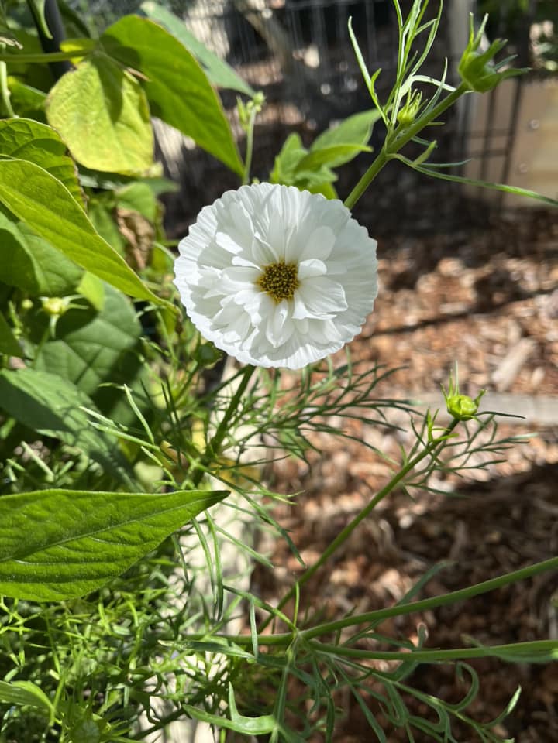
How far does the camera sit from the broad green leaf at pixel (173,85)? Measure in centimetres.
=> Close to 44.0 cm.
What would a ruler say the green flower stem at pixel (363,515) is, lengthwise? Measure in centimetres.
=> About 10.5 cm.
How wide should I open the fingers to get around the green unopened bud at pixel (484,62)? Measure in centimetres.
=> Roughly 1.7 cm.
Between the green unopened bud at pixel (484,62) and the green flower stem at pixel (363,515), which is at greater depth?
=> The green flower stem is more distant.
